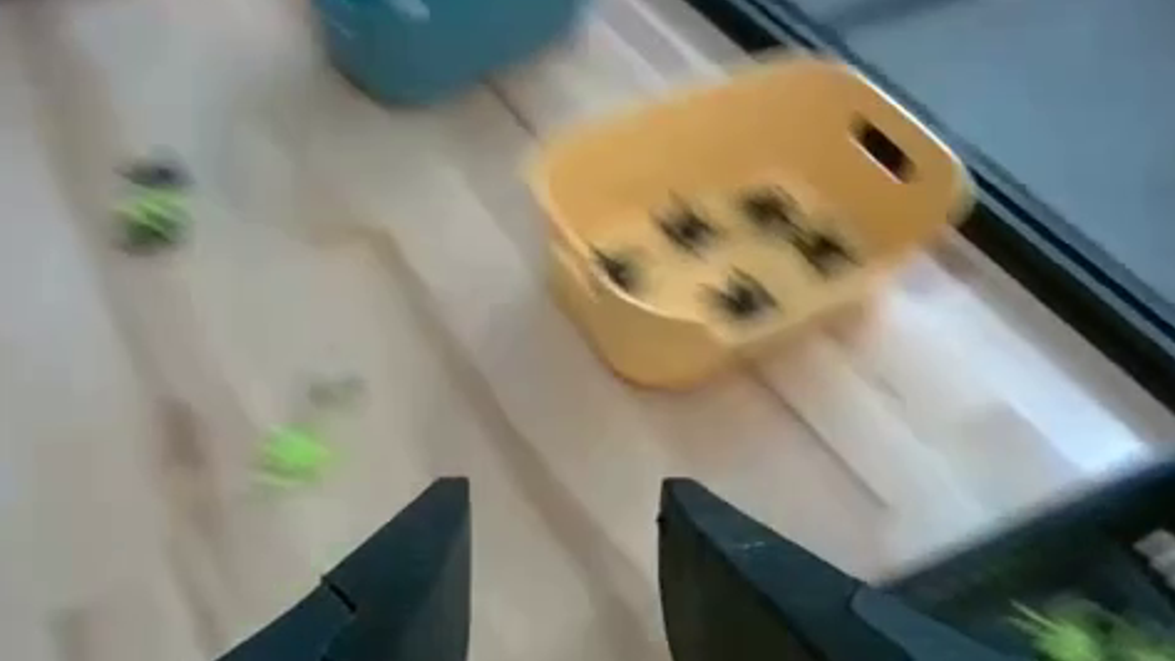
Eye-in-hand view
The distance of the yellow tray at pixel (744, 202) from the black slatted basket at pixel (1168, 550) is about 8.1 inches.
The estimated length of the yellow tray is 6.3 inches.
Comparing the black slatted basket and the yellow tray, the more distant object is the yellow tray.
